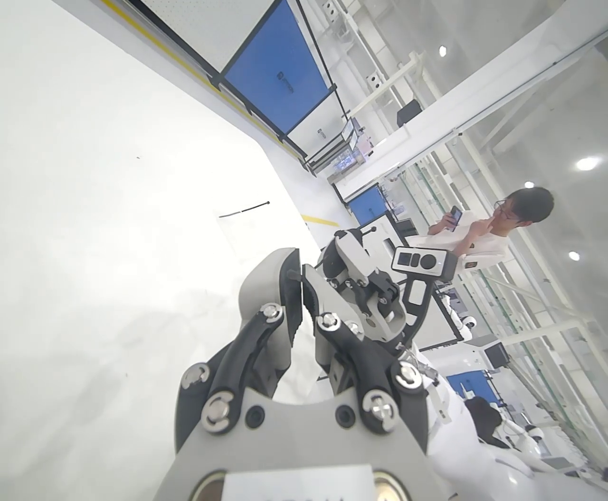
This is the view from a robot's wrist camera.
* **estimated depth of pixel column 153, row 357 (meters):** 0.172
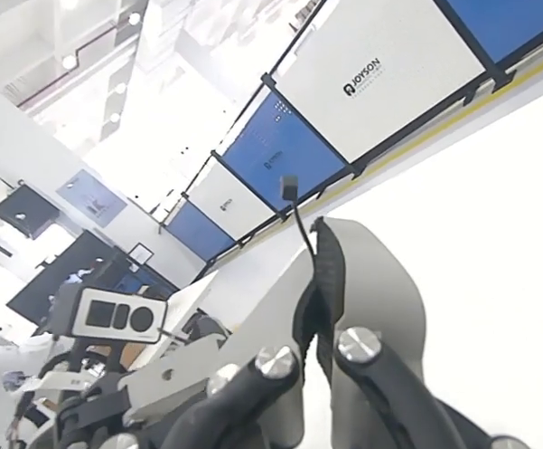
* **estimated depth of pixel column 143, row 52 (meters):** 6.276
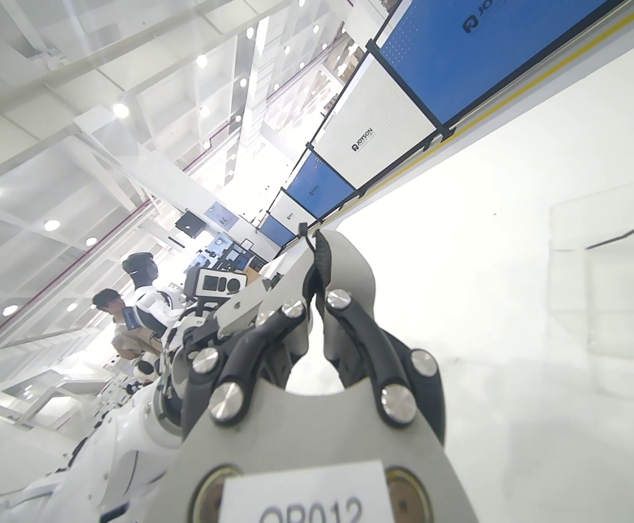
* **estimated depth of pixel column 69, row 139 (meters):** 3.506
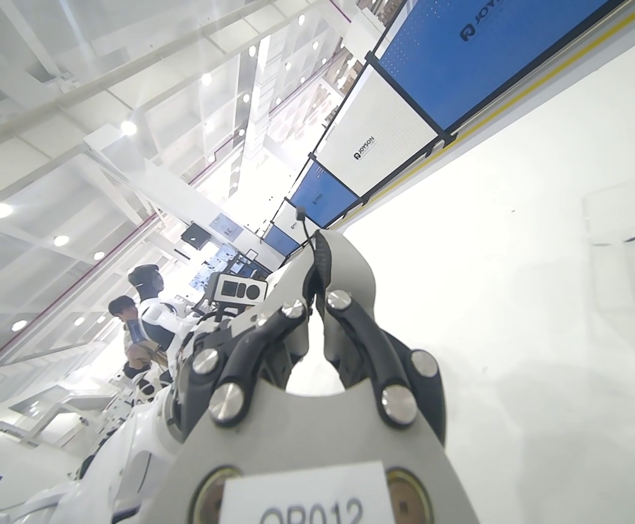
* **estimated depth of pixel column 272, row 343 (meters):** 0.080
